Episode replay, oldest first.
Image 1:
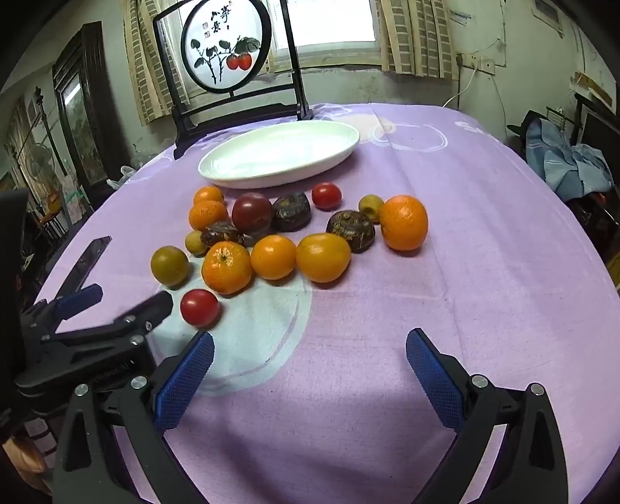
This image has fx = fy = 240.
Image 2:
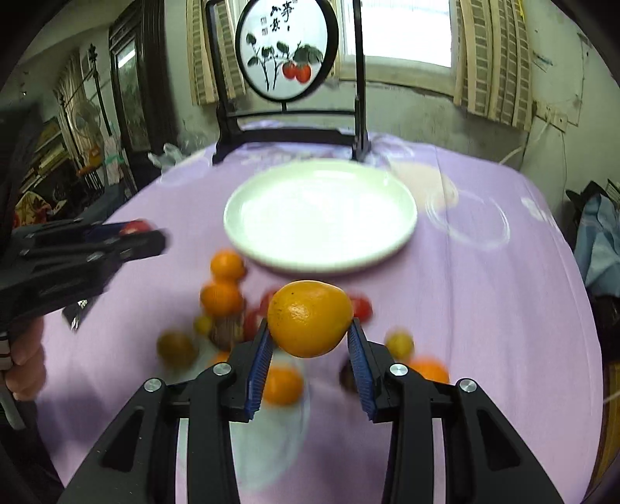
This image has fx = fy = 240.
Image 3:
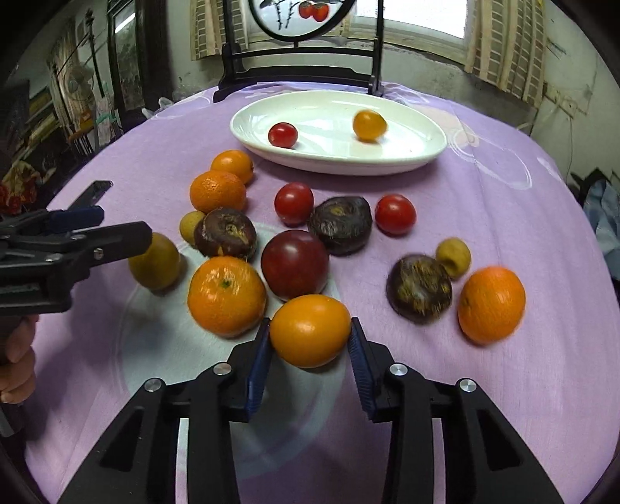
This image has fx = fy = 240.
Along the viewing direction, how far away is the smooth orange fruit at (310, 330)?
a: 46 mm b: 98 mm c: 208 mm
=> b
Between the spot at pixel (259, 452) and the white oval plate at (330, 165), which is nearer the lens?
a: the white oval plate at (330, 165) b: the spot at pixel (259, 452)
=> b
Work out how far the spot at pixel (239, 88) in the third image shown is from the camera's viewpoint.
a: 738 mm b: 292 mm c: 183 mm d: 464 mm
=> d
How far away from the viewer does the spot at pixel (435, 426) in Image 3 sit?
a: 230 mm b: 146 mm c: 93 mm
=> c
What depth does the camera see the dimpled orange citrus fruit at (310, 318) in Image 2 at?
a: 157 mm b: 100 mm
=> b
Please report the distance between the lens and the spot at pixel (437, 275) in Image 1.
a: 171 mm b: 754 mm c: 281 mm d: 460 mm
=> a
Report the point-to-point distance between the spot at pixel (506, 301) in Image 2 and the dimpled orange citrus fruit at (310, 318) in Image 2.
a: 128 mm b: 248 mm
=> b
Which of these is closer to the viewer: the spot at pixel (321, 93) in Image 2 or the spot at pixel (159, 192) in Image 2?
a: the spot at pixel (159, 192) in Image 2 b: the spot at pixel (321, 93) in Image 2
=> a
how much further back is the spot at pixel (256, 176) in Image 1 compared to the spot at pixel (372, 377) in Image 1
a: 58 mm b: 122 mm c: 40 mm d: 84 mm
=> b
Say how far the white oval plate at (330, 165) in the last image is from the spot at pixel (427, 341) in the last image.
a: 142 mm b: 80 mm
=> a
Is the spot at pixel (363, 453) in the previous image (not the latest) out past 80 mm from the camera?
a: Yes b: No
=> a
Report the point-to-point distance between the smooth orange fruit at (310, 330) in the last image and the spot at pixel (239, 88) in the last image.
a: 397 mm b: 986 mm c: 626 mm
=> c
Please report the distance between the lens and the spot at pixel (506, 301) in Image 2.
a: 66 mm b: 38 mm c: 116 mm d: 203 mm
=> d
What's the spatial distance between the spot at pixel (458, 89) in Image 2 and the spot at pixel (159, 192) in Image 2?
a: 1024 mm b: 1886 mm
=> a
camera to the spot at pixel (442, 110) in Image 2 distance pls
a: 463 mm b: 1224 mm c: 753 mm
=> c
